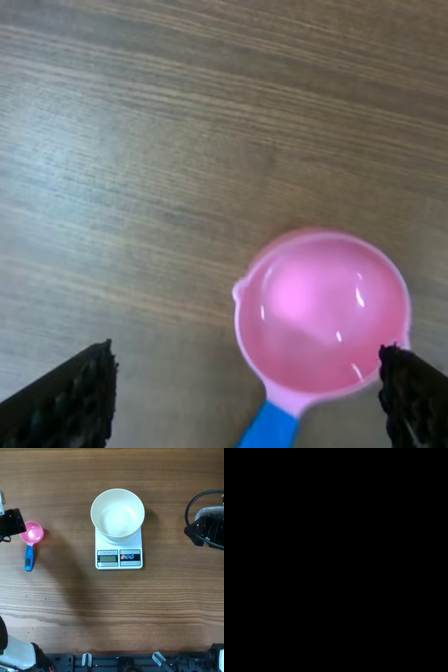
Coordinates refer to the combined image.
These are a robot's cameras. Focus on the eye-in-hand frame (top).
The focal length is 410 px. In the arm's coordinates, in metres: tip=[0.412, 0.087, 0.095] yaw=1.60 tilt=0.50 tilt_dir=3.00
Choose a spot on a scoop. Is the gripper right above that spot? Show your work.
Scoop: pixel (321, 313)
Spot straight below the gripper: (237, 313)
Gap right in the image ≈ 0.044 m
Gap up in the image ≈ -0.005 m
Image right, in the arm's axes = (cos(yaw), sin(yaw)) = (cos(1.60), sin(1.60)) = (-0.029, 1.000)
Image up, in the arm's axes = (-sin(yaw), cos(yaw)) = (-1.000, -0.029)
Move = gap right × image right + gap up × image up = 0.044 × (-0.029, 1.000) + (-0.005) × (-1.000, -0.029) = (0.004, 0.044) m
New position = tip + move = (0.412, 0.087) + (0.004, 0.044) = (0.416, 0.131) m
Distance to move = √(0.004² + 0.044²) = 0.044 m
Lined up (within 0.02 m)? 0.044 ≥ 0.02, so no
